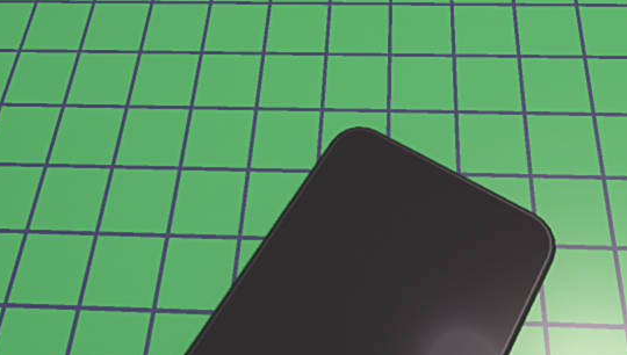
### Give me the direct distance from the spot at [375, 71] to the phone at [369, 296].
2.9 inches

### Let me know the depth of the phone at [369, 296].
5.9 inches

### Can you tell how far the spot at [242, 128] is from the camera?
7.2 inches

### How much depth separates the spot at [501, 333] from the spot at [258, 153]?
1.4 inches

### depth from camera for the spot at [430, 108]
7.0 inches

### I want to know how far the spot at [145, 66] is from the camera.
7.7 inches

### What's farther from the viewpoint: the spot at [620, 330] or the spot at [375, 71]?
the spot at [375, 71]

